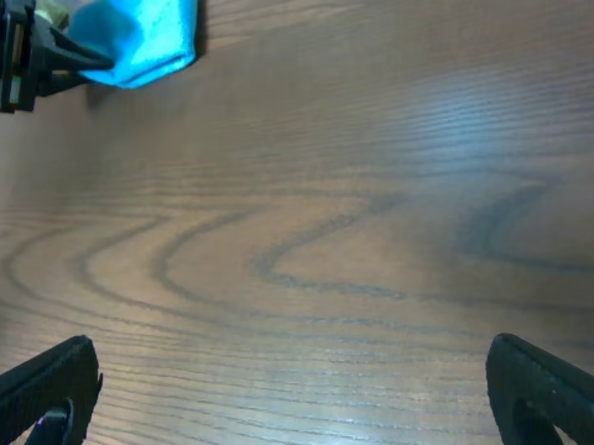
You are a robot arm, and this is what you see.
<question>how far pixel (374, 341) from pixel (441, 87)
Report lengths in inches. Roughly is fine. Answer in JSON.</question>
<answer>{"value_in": 7}</answer>
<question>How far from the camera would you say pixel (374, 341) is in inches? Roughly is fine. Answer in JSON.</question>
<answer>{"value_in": 9}</answer>
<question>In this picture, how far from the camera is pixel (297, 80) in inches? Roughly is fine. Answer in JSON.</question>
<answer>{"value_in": 13}</answer>
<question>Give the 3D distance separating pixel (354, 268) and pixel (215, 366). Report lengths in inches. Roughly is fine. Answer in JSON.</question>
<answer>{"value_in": 5}</answer>
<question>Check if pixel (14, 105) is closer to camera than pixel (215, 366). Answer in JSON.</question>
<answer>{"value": false}</answer>
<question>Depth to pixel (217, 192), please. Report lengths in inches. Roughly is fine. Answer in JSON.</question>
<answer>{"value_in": 13}</answer>
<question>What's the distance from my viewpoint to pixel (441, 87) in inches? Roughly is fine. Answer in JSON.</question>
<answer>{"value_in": 11}</answer>
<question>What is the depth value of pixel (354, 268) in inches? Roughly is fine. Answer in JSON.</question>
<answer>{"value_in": 10}</answer>
